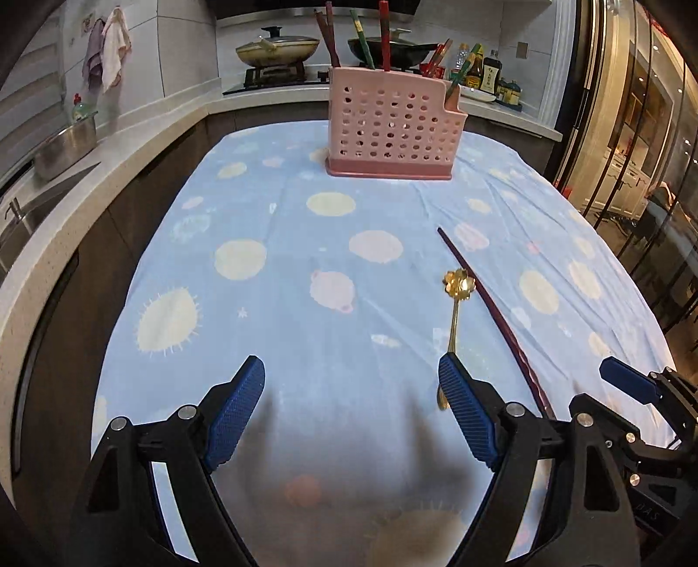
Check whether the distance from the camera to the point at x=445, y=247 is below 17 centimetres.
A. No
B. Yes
A
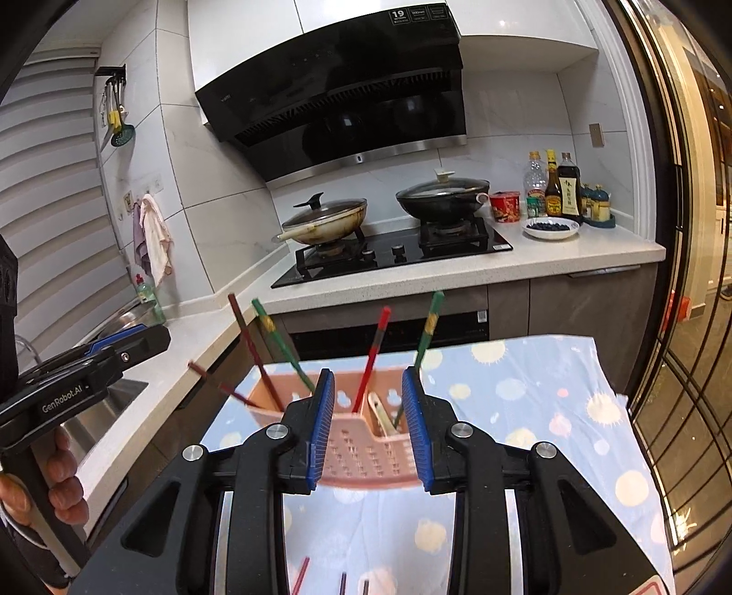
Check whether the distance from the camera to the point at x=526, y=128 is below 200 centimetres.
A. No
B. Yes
B
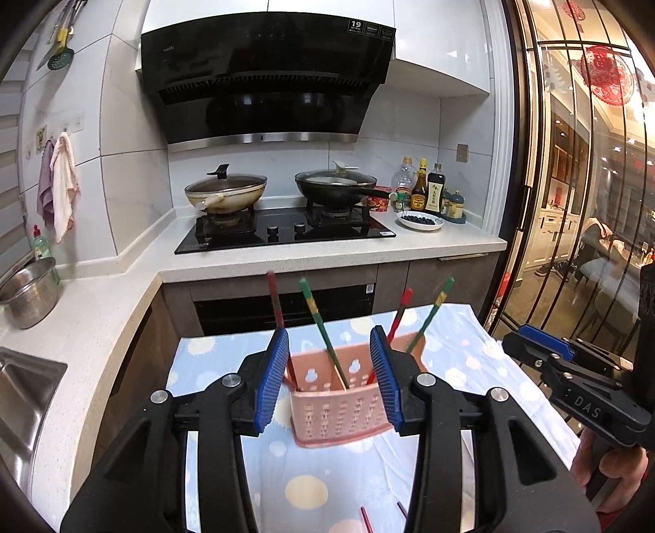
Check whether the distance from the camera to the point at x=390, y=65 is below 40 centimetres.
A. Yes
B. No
B
